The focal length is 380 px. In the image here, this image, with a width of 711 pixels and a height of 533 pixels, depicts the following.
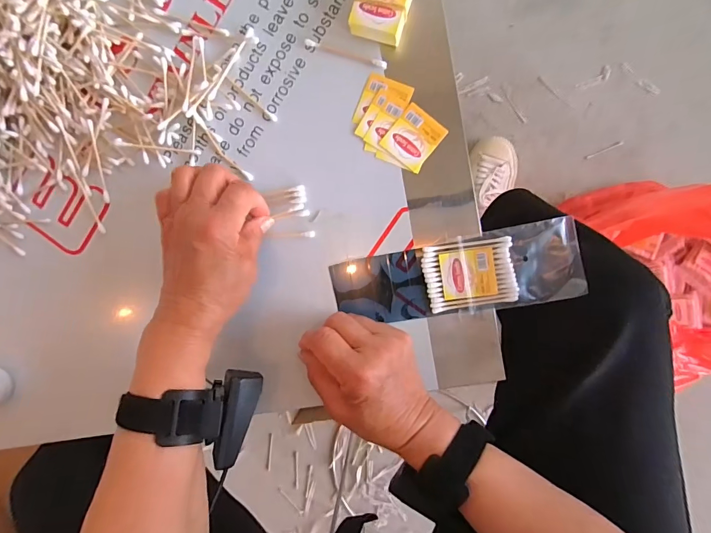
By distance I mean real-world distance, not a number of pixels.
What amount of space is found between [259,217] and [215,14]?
0.606 feet

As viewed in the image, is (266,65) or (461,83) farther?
(461,83)

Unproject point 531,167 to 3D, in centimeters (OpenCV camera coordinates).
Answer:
(34.9, -19.6, 75.1)

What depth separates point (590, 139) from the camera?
0.72 m

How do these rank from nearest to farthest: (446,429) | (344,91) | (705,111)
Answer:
1. (446,429)
2. (344,91)
3. (705,111)

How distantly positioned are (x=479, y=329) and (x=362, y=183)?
16.1 centimetres

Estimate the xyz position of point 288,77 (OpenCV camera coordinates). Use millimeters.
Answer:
(-58, -164, 328)

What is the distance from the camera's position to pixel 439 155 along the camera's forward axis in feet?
1.05

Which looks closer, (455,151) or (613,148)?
(455,151)

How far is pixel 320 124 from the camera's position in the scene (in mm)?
326

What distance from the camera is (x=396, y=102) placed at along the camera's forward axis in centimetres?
31.8

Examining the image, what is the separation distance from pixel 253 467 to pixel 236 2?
33.48 inches

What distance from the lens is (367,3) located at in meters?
0.29

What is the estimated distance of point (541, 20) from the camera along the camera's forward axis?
2.367ft

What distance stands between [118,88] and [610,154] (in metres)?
0.80

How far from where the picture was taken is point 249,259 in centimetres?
29.2

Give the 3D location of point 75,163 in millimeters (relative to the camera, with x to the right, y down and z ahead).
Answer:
(-255, -94, 344)

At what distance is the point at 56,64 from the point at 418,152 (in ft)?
1.03

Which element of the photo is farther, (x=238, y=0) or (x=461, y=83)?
(x=461, y=83)

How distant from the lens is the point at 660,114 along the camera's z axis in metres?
0.69

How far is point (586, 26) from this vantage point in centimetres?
70.9

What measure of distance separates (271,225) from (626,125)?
0.74 m

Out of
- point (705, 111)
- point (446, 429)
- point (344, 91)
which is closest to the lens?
point (446, 429)
